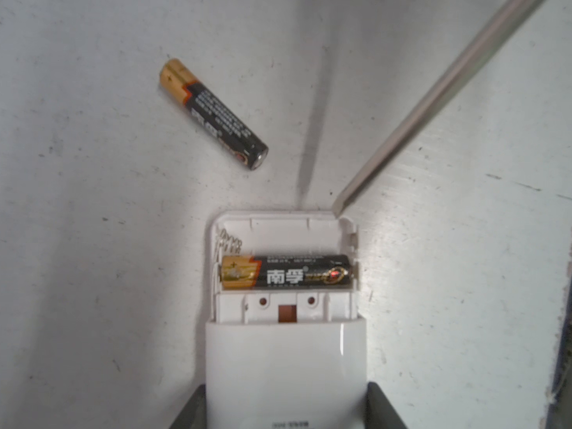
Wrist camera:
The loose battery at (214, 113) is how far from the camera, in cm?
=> 9.4 cm
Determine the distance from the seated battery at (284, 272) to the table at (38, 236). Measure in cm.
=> 9.1 cm
